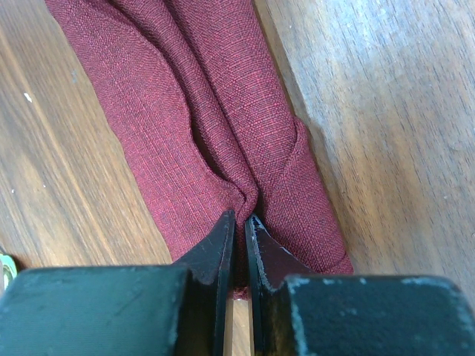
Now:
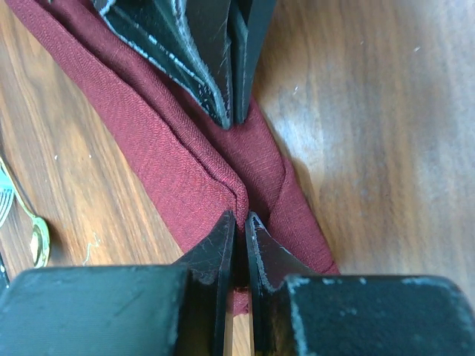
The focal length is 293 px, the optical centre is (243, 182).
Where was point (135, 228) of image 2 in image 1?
[99, 256]
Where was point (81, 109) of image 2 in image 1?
[28, 138]
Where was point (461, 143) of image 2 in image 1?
[414, 123]
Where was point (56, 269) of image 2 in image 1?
on the gripper
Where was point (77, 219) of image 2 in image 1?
[43, 253]
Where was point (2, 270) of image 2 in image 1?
out of view
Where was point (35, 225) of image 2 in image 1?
[4, 264]
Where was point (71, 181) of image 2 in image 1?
[31, 214]
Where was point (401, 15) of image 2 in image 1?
out of view
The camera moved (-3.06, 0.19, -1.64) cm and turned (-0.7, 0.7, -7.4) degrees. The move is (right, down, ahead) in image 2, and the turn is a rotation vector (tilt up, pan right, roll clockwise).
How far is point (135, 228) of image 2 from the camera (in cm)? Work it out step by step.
Same point in image 1: (99, 256)
Lens distortion: small
Corrected for the turn = (99, 256) rotated by (0.7, -0.7, 7.4) degrees = (87, 233)
Parallax in x = 87 − 135 = -48 px
Pixels from centre = 87 − 243 = -156 px
Depth = (focal length × move right − pixels from centre × move ahead) ÷ parallax = (293 × (-3.06) − (-156) × (-1.64)) ÷ (-48) = (-896.58 − 255.84) ÷ (-48) = -1152.42 ÷ (-48) = 24.0 cm
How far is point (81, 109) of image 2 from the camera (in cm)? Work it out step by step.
Same point in image 1: (28, 138)
Lens distortion: small
Corrected for the turn = (28, 138) rotated by (0.7, -0.7, 7.4) degrees = (30, 106)
Parallax in x = 30 − 81 = -51 px
Pixels from centre = 30 − 243 = -213 px
Depth = (focal length × move right − pixels from centre × move ahead) ÷ parallax = (293 × (-3.06) − (-213) × (-1.64)) ÷ (-51) = (-896.58 − 349.32) ÷ (-51) = -1245.9 ÷ (-51) = 24.4 cm
